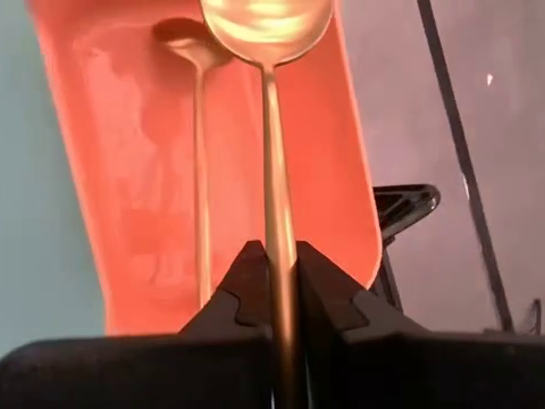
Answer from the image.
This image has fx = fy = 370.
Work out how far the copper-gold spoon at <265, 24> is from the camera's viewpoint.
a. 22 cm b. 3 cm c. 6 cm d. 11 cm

d. 11 cm

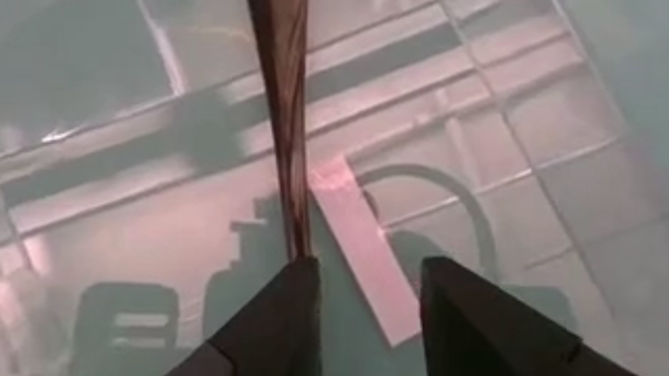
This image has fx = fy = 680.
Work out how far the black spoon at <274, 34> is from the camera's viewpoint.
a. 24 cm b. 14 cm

b. 14 cm

